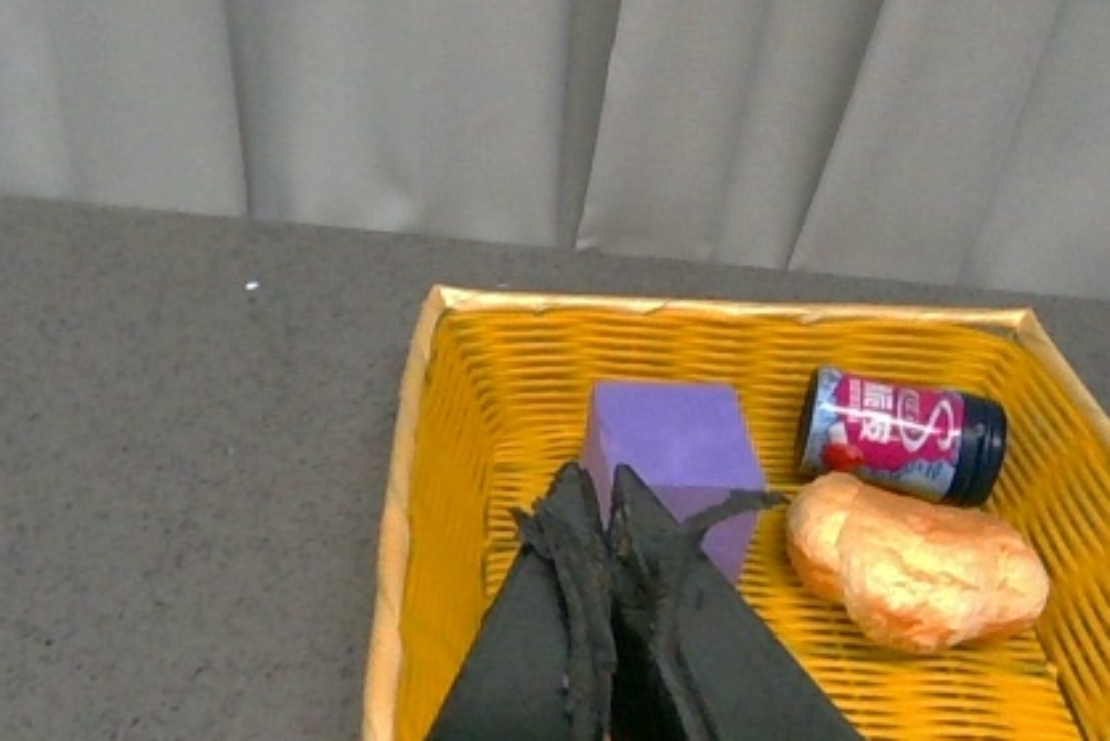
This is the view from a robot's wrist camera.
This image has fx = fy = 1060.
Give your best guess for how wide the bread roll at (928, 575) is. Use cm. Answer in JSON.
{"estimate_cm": 5.5}

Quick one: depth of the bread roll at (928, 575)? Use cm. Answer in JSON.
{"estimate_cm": 37.6}

